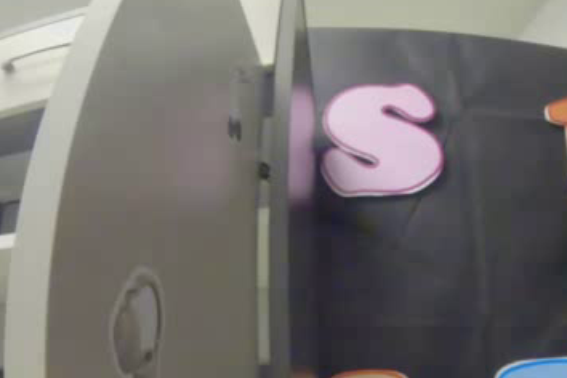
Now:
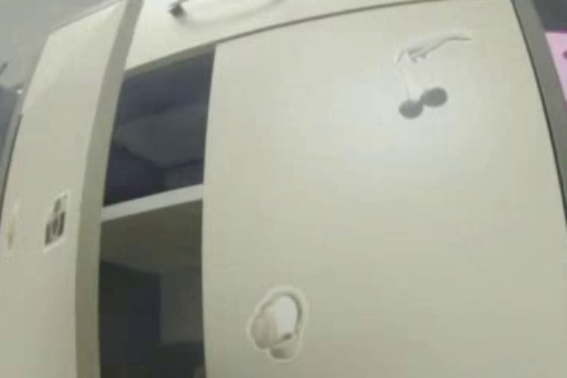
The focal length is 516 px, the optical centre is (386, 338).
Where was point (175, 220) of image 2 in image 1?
out of view
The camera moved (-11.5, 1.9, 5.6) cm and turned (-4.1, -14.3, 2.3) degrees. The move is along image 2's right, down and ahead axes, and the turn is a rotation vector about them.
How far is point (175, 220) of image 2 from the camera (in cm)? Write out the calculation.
In image 1: out of view, so can't triangulate
Depth by eye ≈ 44.6 cm
